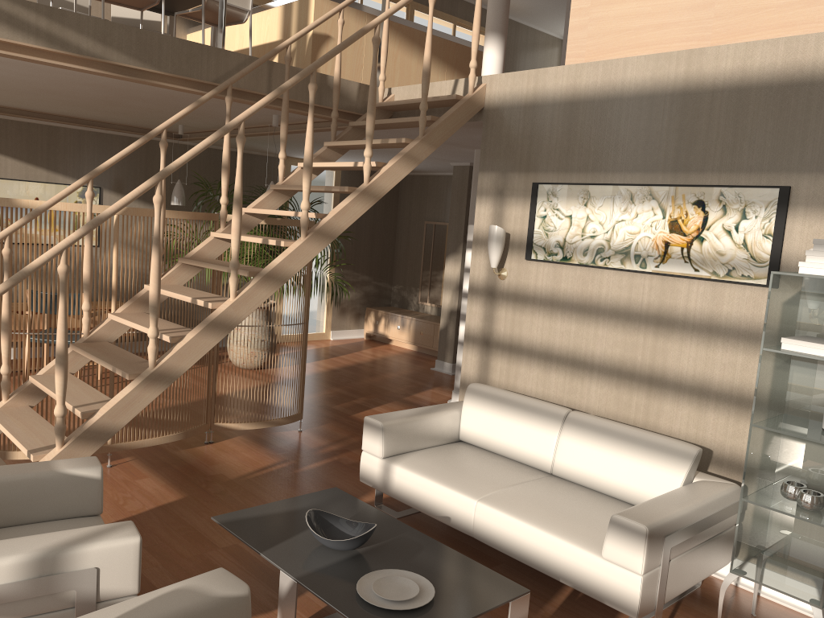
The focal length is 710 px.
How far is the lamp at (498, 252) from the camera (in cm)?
464.5
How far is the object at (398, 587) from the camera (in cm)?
267.2
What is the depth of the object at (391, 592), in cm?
267.2
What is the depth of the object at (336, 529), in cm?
301.0
